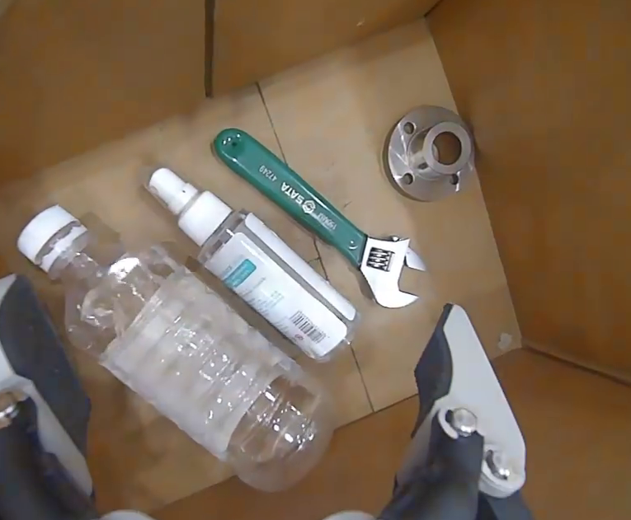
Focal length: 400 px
| depth reading for the metal flange seen at x=428, y=152 | 26 cm. |
| the spray bottle seen at x=250, y=260 observed depth | 21 cm. |
| distance camera to the green-handled wrench seen at x=323, y=213 | 25 cm. |
| the spray bottle seen at x=250, y=260 ↔ the green-handled wrench seen at x=323, y=213 distance | 6 cm. |
| the spot at x=163, y=210 depth | 23 cm. |
| real distance the spot at x=163, y=210 to the metal flange seen at x=428, y=152 | 17 cm. |
